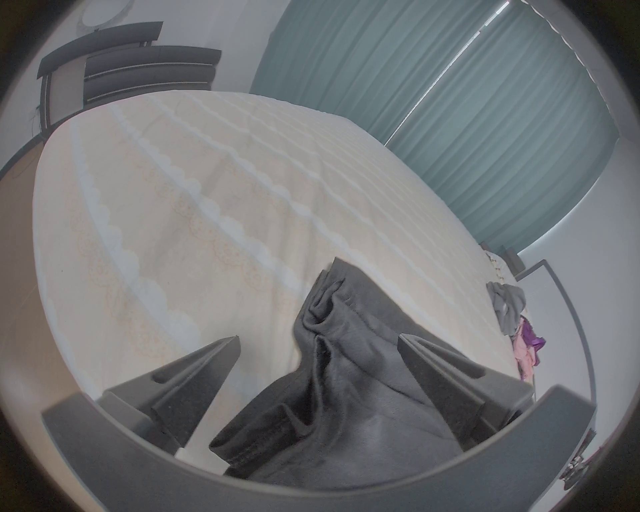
Does the spot at pixel (198, 342) fall at a range of less than 6 centimetres from the camera? (Y/N)
N.
depth of the spot at pixel (396, 307)
[cm] Roughly is fine. Say it as you would aloud.
Fifteen centimetres.
Report the depth value at the spot at pixel (257, 139). [cm] Roughly is fine. Say it as you would aloud.
Twenty-three centimetres.
does the spot at pixel (320, 316) sit closer to the lens than the spot at pixel (377, 287) does
(Y/N)
Y.
Depth reading at the spot at pixel (354, 164)? [cm] Roughly is fine. Say it as you would aloud.
Thirty-seven centimetres.
I need to know if the spot at pixel (296, 270) is closer than 7 centimetres to the camera. (Y/N)
N.
Work out how far the spot at pixel (198, 342) is from the spot at pixel (320, 316). [cm] Roughly is fine. Say it as you would aloud.
Eight centimetres.
